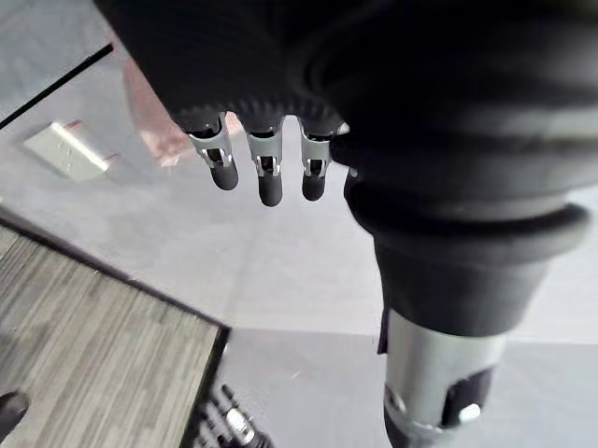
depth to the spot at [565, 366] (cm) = 64.8
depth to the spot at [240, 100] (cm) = 8.1
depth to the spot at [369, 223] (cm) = 7.1
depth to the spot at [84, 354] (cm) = 71.2
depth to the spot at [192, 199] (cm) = 52.3
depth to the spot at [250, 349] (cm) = 110.3
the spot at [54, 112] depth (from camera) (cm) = 40.4
